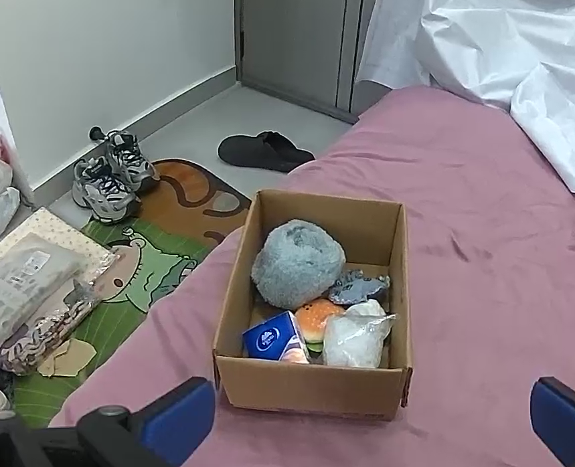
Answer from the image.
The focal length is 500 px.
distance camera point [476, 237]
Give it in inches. 22.8
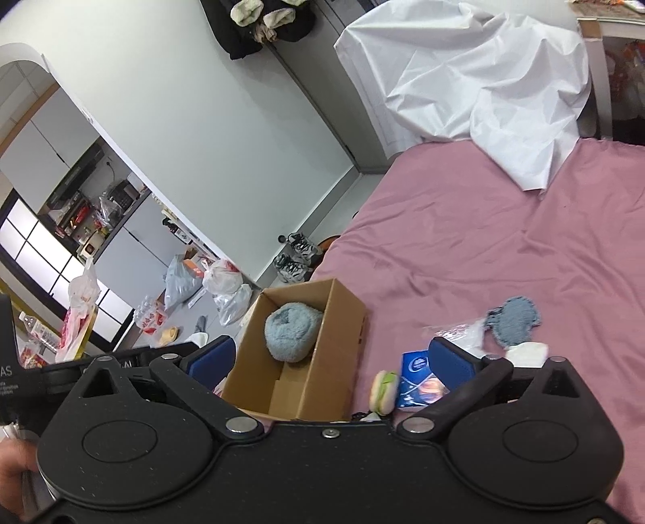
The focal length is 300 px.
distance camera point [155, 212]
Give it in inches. 84.1
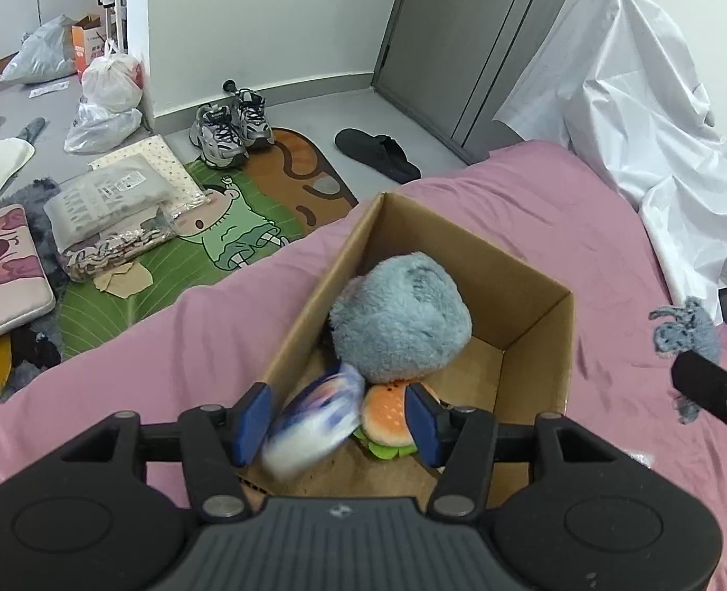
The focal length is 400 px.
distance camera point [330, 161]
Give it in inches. 44.4
